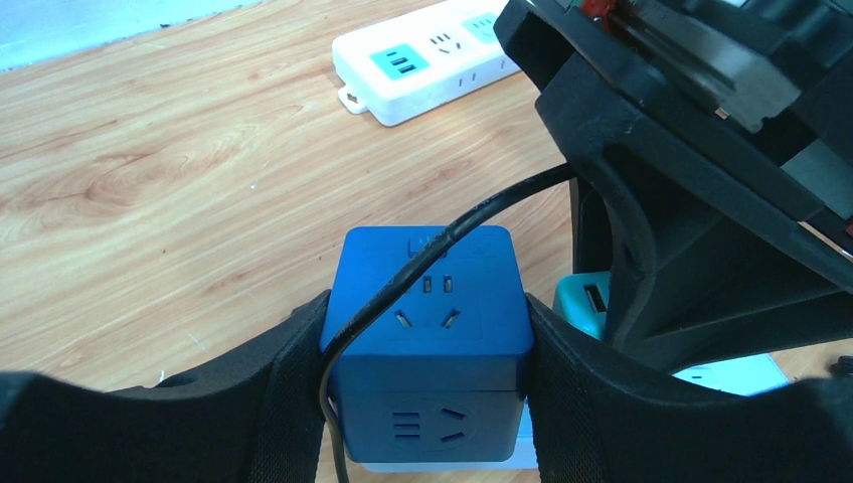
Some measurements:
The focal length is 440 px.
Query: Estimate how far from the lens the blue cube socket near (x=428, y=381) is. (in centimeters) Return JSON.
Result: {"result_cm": 11.7}
